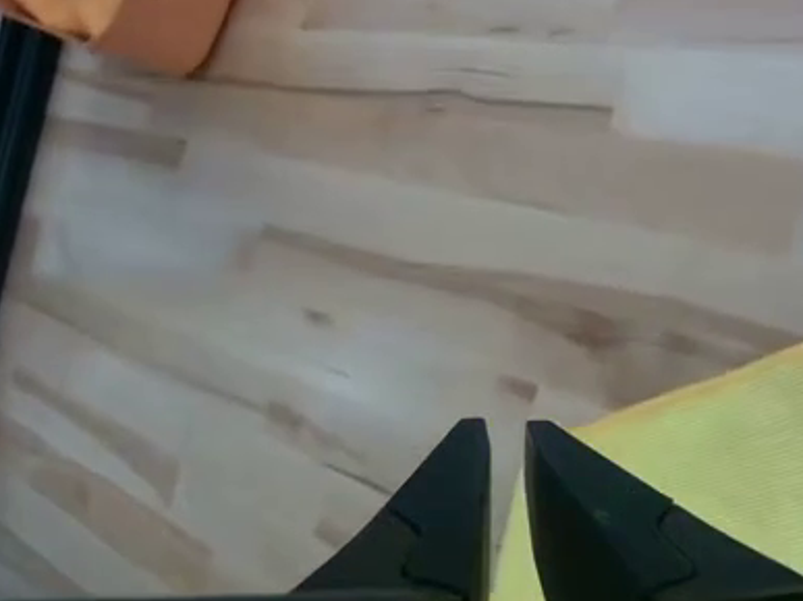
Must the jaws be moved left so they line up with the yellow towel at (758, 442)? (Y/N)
N

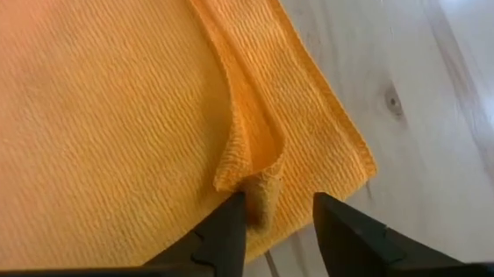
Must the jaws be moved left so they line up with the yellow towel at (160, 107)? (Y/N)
Y

